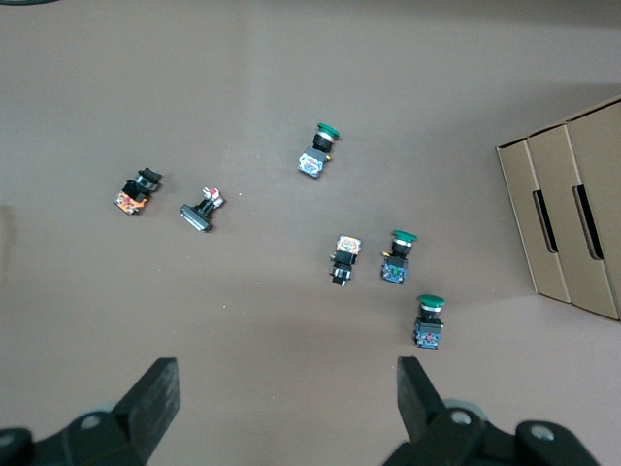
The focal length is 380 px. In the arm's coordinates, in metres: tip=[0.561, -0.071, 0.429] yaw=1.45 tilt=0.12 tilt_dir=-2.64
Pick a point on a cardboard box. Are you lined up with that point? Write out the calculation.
Cardboard box: at (573, 218)
Where the gripper would land: (322, 266)
Error right in the image ≈ 0.308 m
Error up in the image ≈ 0.069 m
Image right, in the arm's axes = (cos(yaw), sin(yaw)) = (cos(1.45), sin(1.45)) = (0.121, 0.993)
Image up, in the arm's axes = (-sin(yaw), cos(yaw)) = (-0.993, 0.121)
Move = error right * image right + error up * image up = 0.308 * (0.121, 0.993) + 0.069 * (-0.993, 0.121) = (-0.031, 0.314) m
New position = tip + move = (0.561, -0.071) + (-0.031, 0.314) = (0.530, 0.243) m
Distance to move = sqrt((-0.031)^2 + 0.314^2) = 0.316 m
Lined up (within 0.02 m)? 0.316 >= 0.02, so no
